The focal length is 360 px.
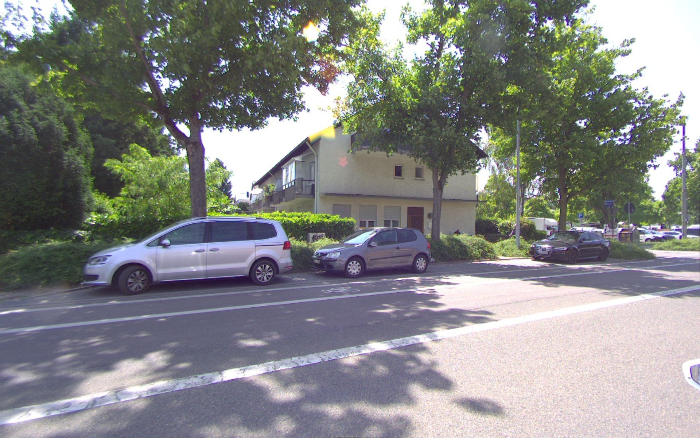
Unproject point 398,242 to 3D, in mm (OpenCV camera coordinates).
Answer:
(1485, 659, 11641)

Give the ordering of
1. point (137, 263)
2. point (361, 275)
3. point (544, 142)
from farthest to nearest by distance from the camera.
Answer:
point (544, 142)
point (361, 275)
point (137, 263)

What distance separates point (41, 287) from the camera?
8.27 meters

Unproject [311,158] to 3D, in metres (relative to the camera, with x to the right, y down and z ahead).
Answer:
(-2.66, -3.88, 23.17)

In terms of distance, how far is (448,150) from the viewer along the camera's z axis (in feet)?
52.9

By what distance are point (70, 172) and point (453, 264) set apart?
14.1 m

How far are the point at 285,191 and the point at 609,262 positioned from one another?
60.9 ft

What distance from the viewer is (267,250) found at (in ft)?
30.5

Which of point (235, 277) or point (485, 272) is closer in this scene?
point (235, 277)

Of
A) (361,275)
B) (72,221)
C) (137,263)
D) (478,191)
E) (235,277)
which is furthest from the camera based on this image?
(478,191)

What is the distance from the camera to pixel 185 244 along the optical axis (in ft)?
27.5

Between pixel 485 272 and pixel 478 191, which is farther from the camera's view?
pixel 478 191

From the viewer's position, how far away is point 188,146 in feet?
36.9

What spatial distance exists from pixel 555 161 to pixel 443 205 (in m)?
7.49

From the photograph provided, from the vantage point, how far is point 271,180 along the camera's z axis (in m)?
38.3

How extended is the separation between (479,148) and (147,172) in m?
26.0

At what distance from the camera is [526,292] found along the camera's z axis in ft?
25.4

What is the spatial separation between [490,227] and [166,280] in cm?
2327

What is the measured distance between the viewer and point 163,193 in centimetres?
1598

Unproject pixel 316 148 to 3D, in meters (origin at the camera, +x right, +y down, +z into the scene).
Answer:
(-2.27, -4.37, 22.40)

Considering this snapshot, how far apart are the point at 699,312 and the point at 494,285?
11.7 feet

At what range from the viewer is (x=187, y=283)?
903 cm
